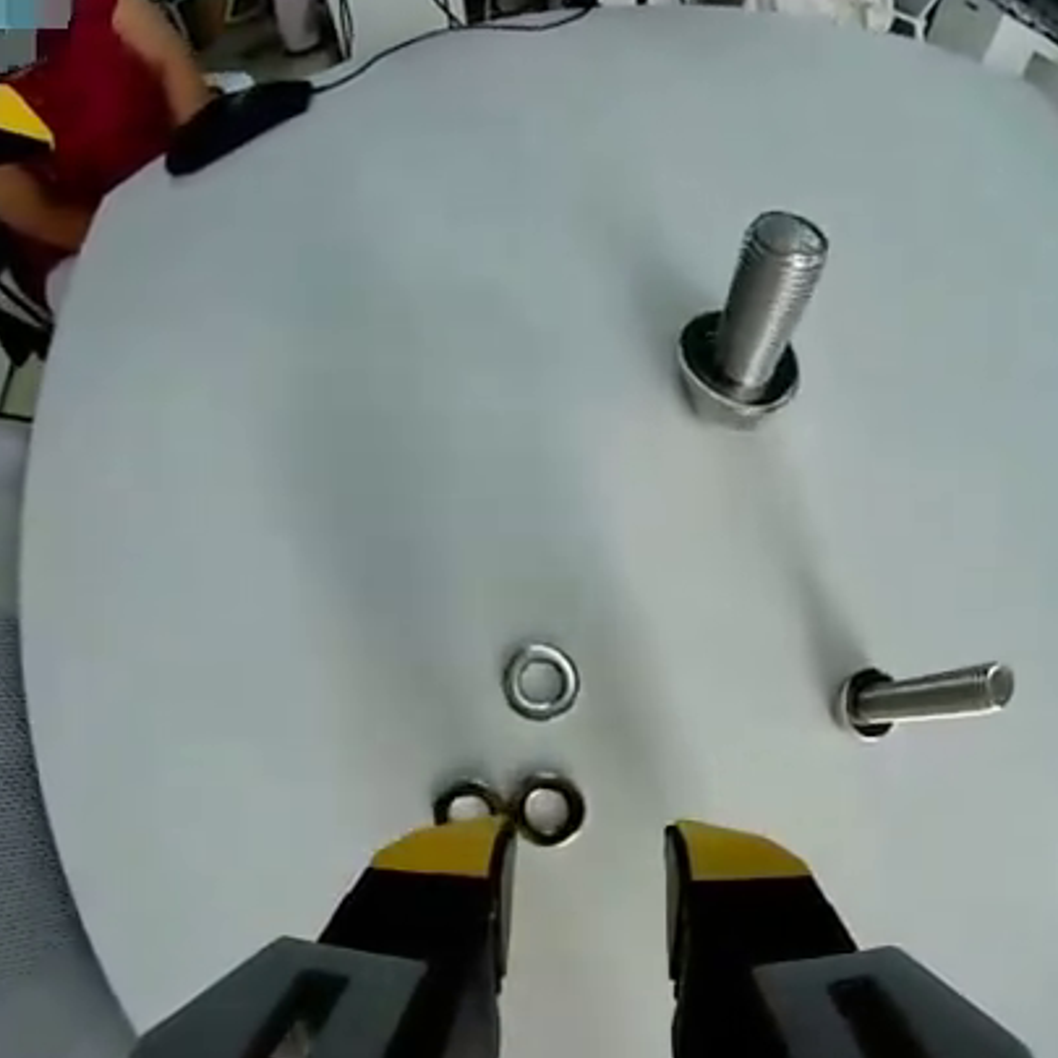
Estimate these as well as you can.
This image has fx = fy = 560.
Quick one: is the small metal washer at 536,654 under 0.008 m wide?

No.

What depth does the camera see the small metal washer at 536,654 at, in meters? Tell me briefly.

Estimated at 0.144 m.

